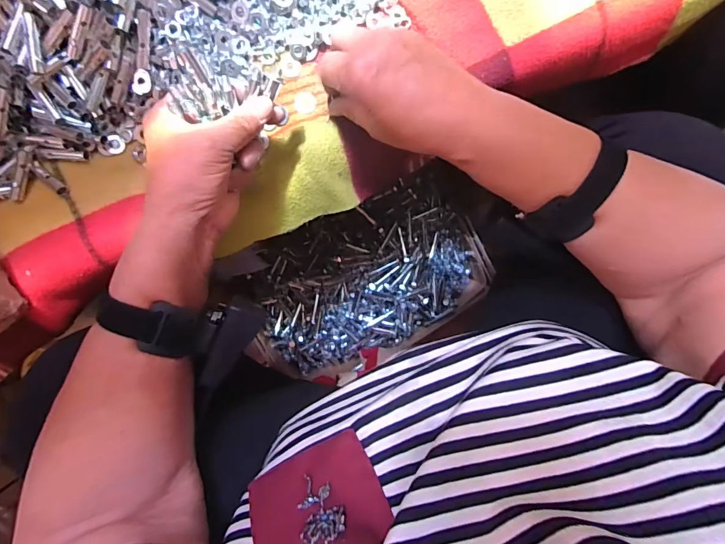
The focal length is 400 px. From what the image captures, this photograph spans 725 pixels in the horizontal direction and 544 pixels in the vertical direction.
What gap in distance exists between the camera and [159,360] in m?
0.28

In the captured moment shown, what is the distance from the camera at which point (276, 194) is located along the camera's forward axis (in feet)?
1.22

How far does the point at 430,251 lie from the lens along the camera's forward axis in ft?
2.11

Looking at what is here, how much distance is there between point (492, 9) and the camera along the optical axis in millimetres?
347

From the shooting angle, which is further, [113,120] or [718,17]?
[718,17]

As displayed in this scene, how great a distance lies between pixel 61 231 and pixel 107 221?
3.6 centimetres

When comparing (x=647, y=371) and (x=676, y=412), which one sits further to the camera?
(x=647, y=371)

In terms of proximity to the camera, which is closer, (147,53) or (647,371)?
(647,371)

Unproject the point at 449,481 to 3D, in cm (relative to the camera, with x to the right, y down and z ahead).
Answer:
(5.3, 12.7, 24.8)

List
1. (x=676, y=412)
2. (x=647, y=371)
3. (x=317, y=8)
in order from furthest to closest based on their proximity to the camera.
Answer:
(x=317, y=8) → (x=647, y=371) → (x=676, y=412)

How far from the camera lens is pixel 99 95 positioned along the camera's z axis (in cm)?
33.0

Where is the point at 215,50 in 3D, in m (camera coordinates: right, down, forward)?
(-0.129, -0.194, 0.339)

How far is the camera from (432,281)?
2.141 feet

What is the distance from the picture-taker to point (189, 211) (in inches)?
10.69

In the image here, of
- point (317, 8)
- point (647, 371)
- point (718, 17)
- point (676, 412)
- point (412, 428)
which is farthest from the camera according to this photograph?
point (718, 17)

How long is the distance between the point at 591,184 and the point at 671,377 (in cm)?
13.0

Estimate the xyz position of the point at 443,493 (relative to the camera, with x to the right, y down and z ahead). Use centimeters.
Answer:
(4.8, 13.2, 24.4)

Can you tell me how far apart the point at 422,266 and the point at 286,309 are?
0.24 metres

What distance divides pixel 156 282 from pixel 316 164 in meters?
0.17

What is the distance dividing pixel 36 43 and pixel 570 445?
483 millimetres

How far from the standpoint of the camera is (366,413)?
315 millimetres

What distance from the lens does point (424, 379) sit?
320mm

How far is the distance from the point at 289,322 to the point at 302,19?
1.496 ft
